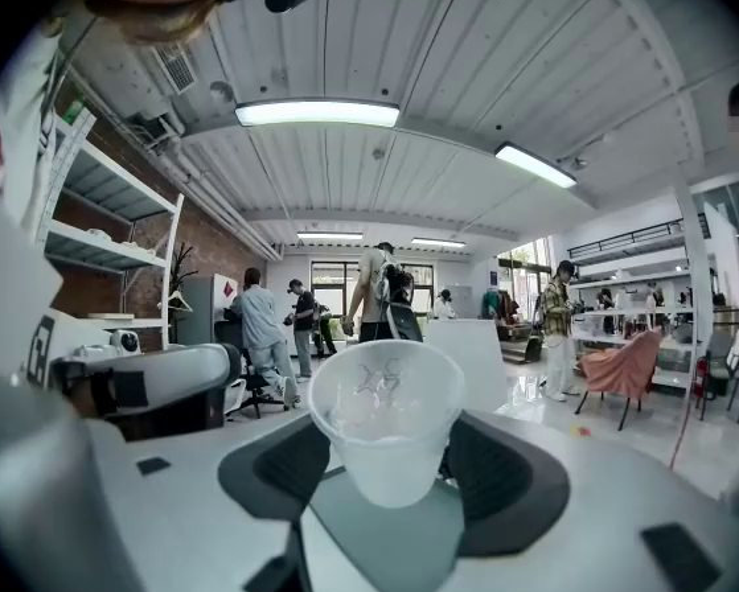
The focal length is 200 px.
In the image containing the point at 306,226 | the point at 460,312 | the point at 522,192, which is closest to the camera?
the point at 522,192

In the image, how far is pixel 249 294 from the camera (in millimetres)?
1924

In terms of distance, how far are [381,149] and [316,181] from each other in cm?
105.1

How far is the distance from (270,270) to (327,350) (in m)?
2.550

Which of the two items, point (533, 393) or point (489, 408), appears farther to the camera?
point (533, 393)

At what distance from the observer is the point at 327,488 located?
1.055 feet

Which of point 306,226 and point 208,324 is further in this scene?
point 306,226

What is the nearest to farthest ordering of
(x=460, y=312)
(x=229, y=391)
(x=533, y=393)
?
1. (x=229, y=391)
2. (x=533, y=393)
3. (x=460, y=312)

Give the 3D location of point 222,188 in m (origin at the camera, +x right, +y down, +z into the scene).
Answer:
(-2.208, -1.631, 2.483)

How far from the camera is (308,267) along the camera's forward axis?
505.5 centimetres

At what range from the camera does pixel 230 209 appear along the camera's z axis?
242.6 cm

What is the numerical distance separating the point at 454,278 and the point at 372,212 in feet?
9.896

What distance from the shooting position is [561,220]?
281.3 cm

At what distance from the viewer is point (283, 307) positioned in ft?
16.214

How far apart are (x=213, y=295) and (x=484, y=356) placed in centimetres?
251.7

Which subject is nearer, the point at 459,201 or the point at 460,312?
the point at 459,201

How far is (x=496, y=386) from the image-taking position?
0.302 meters

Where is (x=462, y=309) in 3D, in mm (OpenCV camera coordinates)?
(2546, 363, 5127)

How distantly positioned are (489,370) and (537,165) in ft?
7.857

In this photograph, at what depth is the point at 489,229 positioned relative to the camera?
148.70 inches

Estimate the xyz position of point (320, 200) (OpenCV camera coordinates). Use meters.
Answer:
(-0.812, -1.573, 3.107)

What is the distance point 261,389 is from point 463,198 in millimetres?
3860

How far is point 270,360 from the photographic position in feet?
6.390
